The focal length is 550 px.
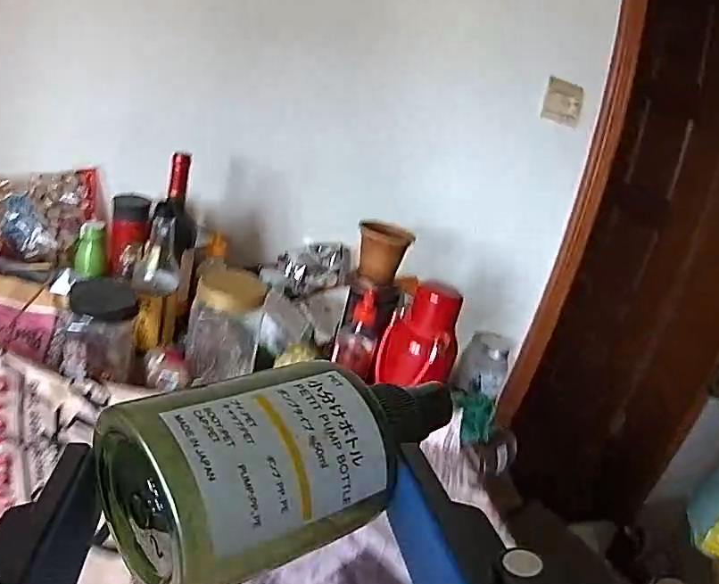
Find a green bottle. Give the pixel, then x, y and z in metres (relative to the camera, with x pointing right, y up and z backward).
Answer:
(244, 487), at (-0.019, -0.033, -0.087)

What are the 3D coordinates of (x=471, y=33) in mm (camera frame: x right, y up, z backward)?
(217, 455, -891)

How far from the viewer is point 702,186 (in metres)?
1.525

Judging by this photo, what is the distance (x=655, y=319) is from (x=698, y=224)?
0.360 meters

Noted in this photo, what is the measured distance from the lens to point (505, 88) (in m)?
0.951

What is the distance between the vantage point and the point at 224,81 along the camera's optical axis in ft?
2.742

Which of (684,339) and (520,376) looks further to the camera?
(684,339)

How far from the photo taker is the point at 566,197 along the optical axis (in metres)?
1.083

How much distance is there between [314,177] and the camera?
37.36 inches

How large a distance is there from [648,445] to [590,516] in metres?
0.374

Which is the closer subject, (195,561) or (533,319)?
(195,561)

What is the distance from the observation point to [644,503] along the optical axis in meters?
1.687

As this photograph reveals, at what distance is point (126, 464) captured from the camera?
89 mm

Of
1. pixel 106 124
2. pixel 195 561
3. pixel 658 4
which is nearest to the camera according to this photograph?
pixel 195 561

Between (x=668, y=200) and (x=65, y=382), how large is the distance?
6.001 feet

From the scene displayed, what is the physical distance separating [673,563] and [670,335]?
75.5 centimetres

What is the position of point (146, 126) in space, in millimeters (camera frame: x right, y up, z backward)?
(-343, 281, -834)

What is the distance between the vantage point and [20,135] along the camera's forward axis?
774 mm
